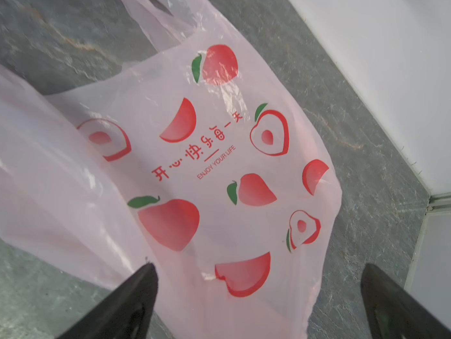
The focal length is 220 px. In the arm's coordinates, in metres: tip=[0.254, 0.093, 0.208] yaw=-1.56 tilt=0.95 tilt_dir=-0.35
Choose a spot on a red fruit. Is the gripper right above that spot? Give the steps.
Red fruit: pixel (245, 275)
Where the gripper would land: (182, 261)
Error right in the picture ≈ 0.081 m
Error up in the picture ≈ -0.017 m
Picture right, in the arm's axes = (cos(yaw), sin(yaw)) = (cos(-1.56), sin(-1.56)) = (0.011, -1.000)
Picture up, in the arm's axes = (-sin(yaw), cos(yaw)) = (1.000, 0.011)
Move = error right · picture right + error up · picture up = 0.081 · (0.011, -1.000) + (-0.017) · (1.000, 0.011) = (-0.016, -0.081) m
Target = tip + move = (0.254, 0.093) + (-0.016, -0.081) = (0.238, 0.012) m
Length of the move = √((-0.016)² + (-0.081)²) = 0.083 m
Lined up (within 0.02 m)? 0.083 ≥ 0.02, so no
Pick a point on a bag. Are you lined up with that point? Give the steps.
Bag: pixel (191, 180)
Where the gripper would land: (182, 261)
Error right in the picture ≈ 0.001 m
Error up in the picture ≈ 0.090 m
Picture right, in the arm's axes = (cos(yaw), sin(yaw)) = (cos(-1.56), sin(-1.56)) = (0.011, -1.000)
Picture up, in the arm's axes = (-sin(yaw), cos(yaw)) = (1.000, 0.011)
Move = error right · picture right + error up · picture up = 0.001 · (0.011, -1.000) + 0.090 · (1.000, 0.011) = (0.090, 0.000) m
Target = tip + move = (0.254, 0.093) + (0.090, 0.000) = (0.344, 0.093) m
Length of the move = √(0.090² + 0.000²) = 0.090 m
Lined up (within 0.02 m)? 0.090 ≥ 0.02, so no
